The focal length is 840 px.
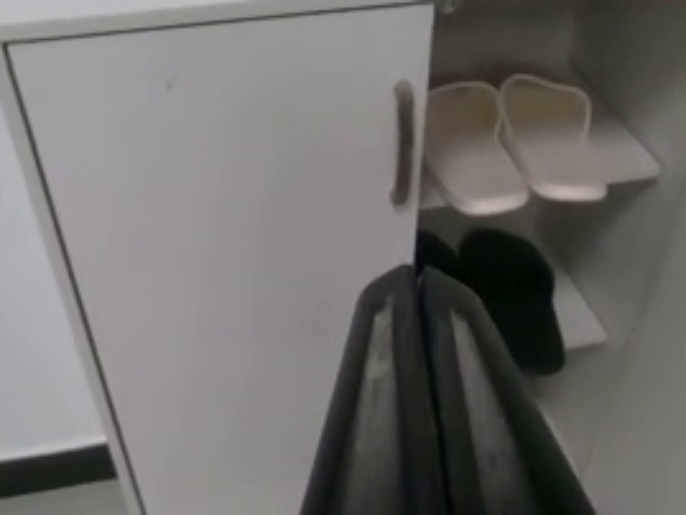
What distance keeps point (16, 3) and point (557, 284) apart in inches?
27.61

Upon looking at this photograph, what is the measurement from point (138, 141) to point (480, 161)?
13.24 inches

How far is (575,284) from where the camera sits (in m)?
0.998

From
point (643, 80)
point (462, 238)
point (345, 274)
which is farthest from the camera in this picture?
point (462, 238)

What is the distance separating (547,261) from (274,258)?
1.632ft

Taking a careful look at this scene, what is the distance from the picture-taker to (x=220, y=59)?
0.527m

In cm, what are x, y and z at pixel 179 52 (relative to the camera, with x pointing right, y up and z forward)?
(-9.7, 12.2, 51.6)

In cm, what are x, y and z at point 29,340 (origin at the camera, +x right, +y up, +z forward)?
(-38.7, -10.3, 103.7)

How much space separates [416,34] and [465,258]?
494 millimetres

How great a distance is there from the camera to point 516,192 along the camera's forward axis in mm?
730

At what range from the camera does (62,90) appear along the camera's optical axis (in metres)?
0.511

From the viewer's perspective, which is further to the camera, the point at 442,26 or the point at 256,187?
the point at 442,26

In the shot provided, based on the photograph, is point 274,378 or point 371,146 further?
point 274,378

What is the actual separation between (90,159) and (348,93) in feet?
0.563

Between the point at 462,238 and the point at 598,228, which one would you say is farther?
the point at 462,238

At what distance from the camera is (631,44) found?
0.814 m

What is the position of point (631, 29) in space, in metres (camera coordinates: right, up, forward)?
(0.272, 0.214, 0.811)

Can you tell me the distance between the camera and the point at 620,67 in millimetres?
835

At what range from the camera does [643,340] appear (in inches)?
34.18

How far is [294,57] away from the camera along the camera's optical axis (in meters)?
0.539

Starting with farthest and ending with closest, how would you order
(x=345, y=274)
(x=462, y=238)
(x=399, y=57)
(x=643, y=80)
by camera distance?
1. (x=462, y=238)
2. (x=643, y=80)
3. (x=345, y=274)
4. (x=399, y=57)

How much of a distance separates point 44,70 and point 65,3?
0.129 feet

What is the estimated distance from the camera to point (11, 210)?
0.914m
